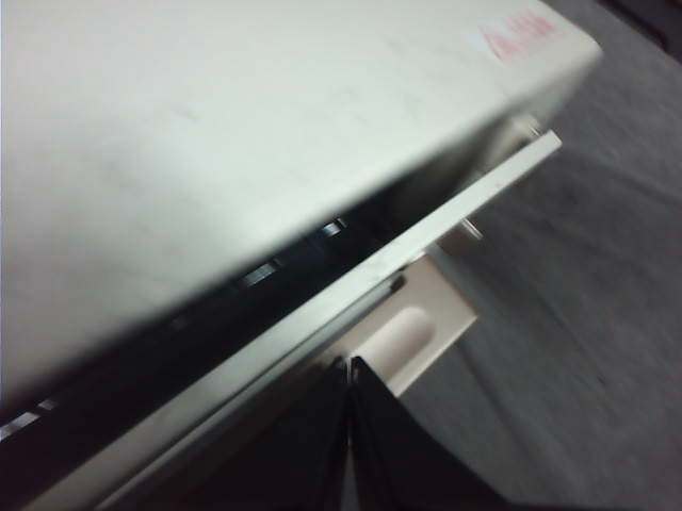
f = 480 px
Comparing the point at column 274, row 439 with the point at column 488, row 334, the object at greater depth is the point at column 488, row 334.
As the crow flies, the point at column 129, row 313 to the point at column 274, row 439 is 4.6 cm.
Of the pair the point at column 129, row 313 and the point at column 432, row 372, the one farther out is the point at column 432, row 372.
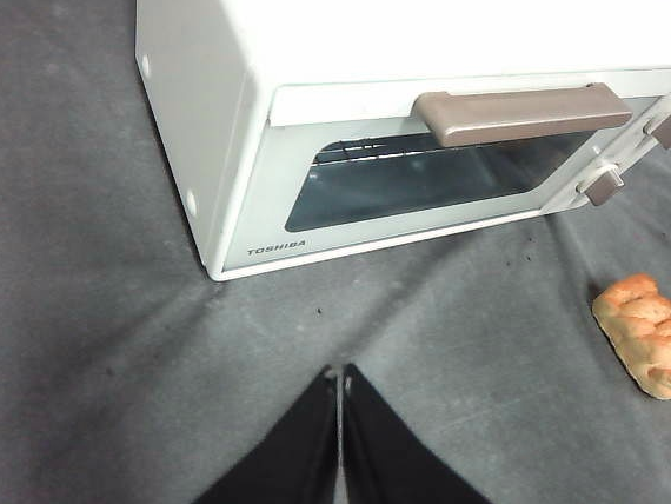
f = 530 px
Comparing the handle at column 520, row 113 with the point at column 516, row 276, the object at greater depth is the point at column 516, row 276.
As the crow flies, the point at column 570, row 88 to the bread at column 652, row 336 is 24.8 cm.
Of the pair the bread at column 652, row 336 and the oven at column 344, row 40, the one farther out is the bread.
